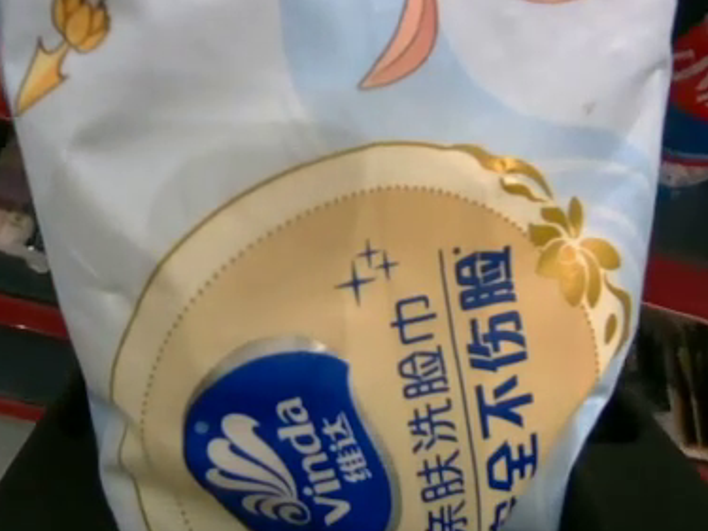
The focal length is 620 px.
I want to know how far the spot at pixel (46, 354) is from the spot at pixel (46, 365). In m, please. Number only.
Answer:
0.020
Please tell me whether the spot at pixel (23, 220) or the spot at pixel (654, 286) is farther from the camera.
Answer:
spot at pixel (23, 220)
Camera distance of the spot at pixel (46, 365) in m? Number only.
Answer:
1.003
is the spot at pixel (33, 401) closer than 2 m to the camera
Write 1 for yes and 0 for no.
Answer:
1
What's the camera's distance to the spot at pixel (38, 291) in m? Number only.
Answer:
0.683
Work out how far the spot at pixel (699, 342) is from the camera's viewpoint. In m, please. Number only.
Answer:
1.026
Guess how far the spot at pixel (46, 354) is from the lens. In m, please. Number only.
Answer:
1.009
